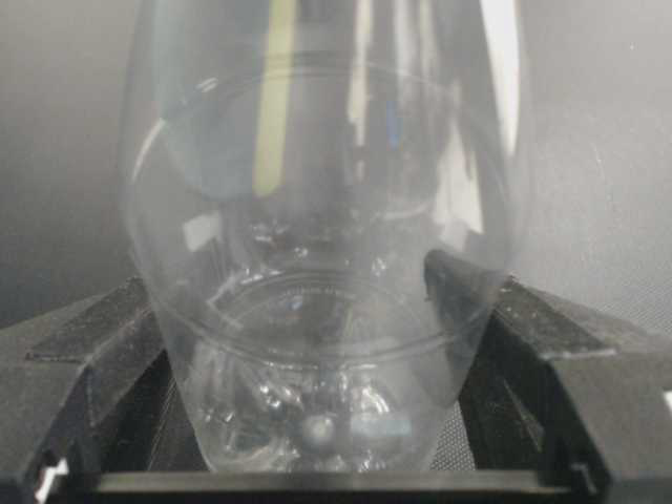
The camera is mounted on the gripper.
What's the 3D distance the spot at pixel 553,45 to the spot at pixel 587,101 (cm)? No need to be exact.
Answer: 2 cm.
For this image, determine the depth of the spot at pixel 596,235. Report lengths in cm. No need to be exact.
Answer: 17 cm.
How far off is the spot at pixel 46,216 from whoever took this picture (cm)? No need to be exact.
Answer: 16 cm.
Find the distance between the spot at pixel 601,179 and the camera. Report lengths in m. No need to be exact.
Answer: 0.17 m.
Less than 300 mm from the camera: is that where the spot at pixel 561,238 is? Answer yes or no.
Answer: Yes.
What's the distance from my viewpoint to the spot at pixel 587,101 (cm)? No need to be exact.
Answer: 19 cm.
